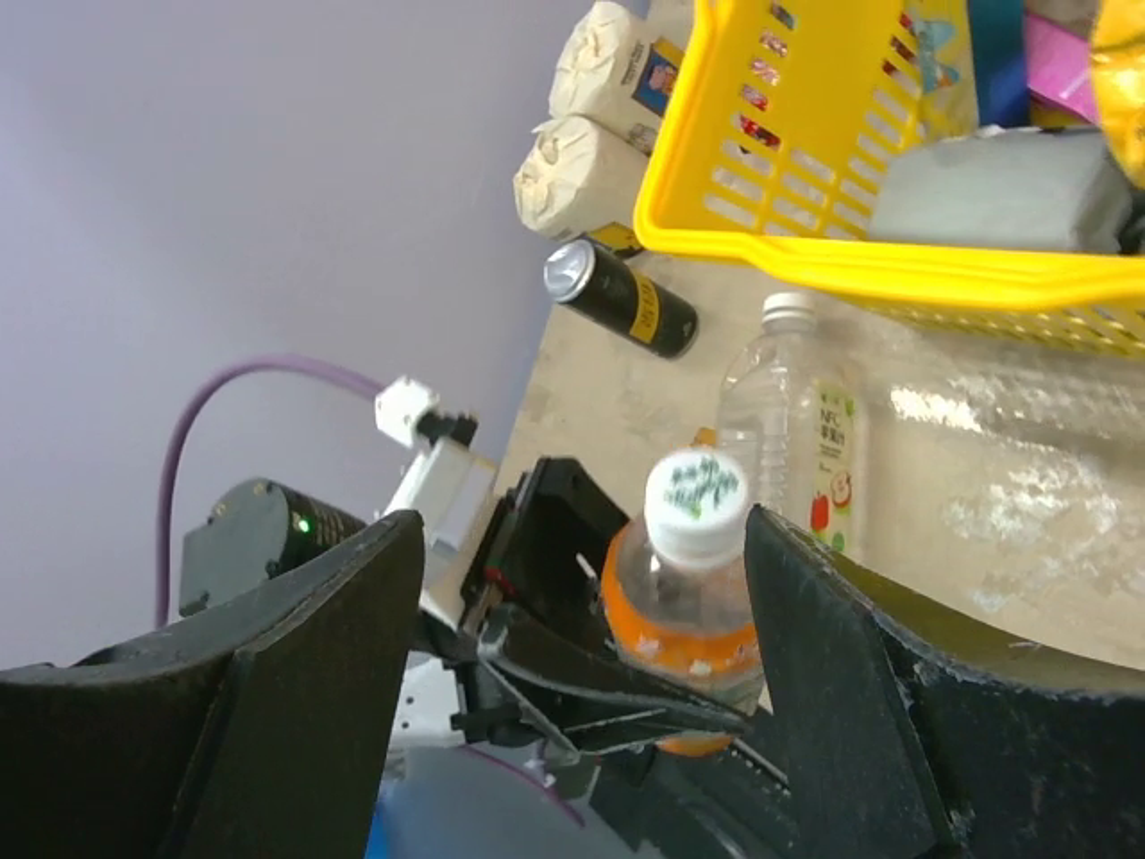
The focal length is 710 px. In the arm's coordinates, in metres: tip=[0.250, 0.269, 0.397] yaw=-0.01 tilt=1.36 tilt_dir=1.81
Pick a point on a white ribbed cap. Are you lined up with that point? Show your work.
White ribbed cap: at (698, 501)
Where the gripper would land if it went straight down: (1096, 639)
Offset right in the image ≈ -0.010 m
Offset up in the image ≈ 0.018 m
Image right, in the arm's axes = (cos(yaw), sin(yaw)) = (cos(-0.01), sin(-0.01)) = (1.000, -0.010)
Image up, in the arm's axes = (-sin(yaw), cos(yaw)) = (0.010, 1.000)
Move = offset right × image right + offset up × image up = -0.010 × (1.000, -0.010) + 0.018 × (0.010, 1.000) = (-0.010, 0.018) m
New position = tip + move = (0.250, 0.269) + (-0.010, 0.018) = (0.240, 0.287) m
Distance to move = √((-0.010)² + 0.018²) = 0.021 m
Lined up (within 0.02 m)? 0.021 ≥ 0.02, so no
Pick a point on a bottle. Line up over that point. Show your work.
Bottle: at (673, 580)
Where the gripper would land if it went straight down: (1096, 639)
Offset right in the image ≈ -0.040 m
Offset up in the image ≈ 0.003 m
Image right, in the arm's axes = (cos(yaw), sin(yaw)) = (cos(-0.01), sin(-0.01)) = (1.000, -0.010)
Image up, in the arm's axes = (-sin(yaw), cos(yaw)) = (0.010, 1.000)
Move = offset right × image right + offset up × image up = -0.040 × (1.000, -0.010) + 0.003 × (0.010, 1.000) = (-0.040, 0.003) m
New position = tip + move = (0.250, 0.269) + (-0.040, 0.003) = (0.210, 0.272) m
Distance to move = √((-0.040)² + 0.003²) = 0.040 m
Lined up to begin with (within 0.02 m)? 0.040 ≥ 0.02, so no
